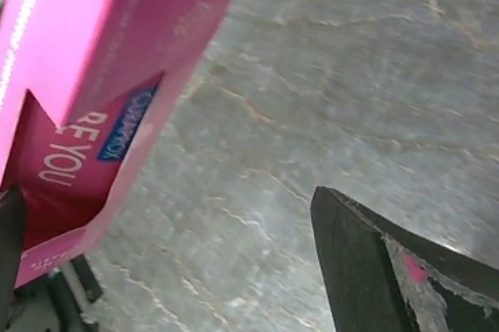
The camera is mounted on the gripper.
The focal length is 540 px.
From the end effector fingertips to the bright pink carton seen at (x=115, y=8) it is 7.6 cm.
